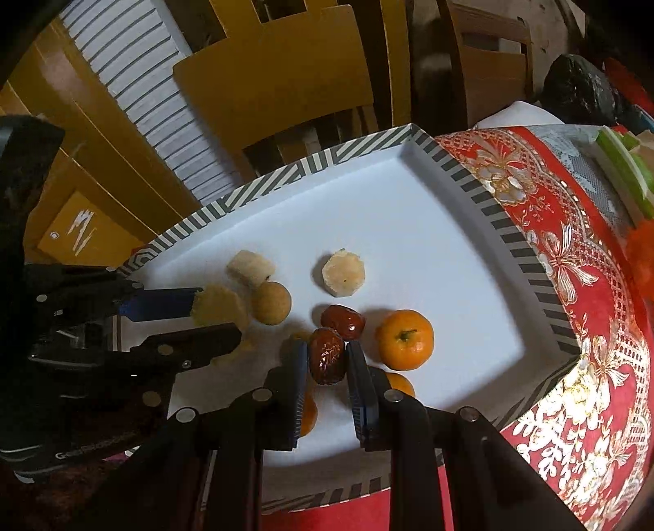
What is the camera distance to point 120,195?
41.7cm

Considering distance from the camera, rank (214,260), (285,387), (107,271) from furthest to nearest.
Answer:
(214,260) > (107,271) > (285,387)

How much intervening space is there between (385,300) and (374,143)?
0.431 ft

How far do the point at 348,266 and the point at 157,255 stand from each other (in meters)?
0.180

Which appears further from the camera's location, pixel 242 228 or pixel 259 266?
pixel 242 228

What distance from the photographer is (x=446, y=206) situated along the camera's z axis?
0.178 m

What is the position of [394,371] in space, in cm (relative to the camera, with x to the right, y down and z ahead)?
(4.3, 5.4, 14.2)

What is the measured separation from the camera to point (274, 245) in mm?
197

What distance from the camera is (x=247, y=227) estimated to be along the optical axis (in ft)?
0.691

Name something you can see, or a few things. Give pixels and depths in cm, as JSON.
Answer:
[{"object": "wrinkled dark red date", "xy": [326, 355], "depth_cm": 11.3}, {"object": "green stem", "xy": [403, 335], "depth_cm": 12.2}]

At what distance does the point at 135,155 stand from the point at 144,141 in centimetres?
4.0

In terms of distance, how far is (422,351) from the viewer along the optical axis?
12.1cm

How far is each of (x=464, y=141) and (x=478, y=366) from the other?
0.737ft

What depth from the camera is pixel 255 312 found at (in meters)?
0.159

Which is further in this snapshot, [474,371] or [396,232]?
[396,232]

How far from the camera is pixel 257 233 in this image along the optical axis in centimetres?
20.6

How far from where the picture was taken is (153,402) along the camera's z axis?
0.061 meters

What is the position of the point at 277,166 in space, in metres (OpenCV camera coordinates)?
(-0.129, -0.328, 0.651)
